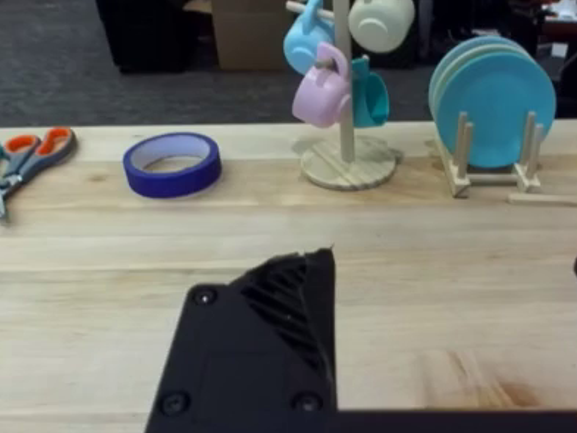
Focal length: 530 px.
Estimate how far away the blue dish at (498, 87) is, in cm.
54.7
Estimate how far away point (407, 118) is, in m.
2.532
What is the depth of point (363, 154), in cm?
58.3
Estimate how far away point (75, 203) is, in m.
0.531
